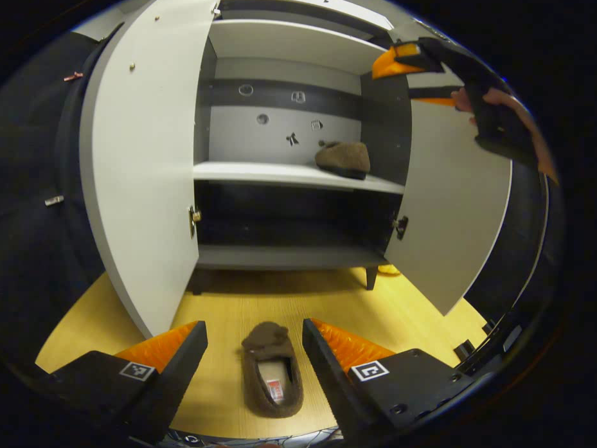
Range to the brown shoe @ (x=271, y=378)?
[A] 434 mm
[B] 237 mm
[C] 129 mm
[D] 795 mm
B
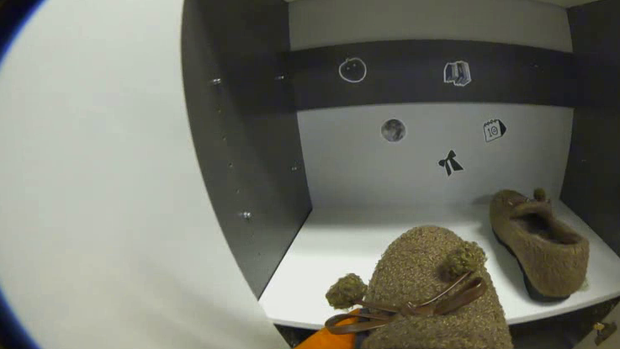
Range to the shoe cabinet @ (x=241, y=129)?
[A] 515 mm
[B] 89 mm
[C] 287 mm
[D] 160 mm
C
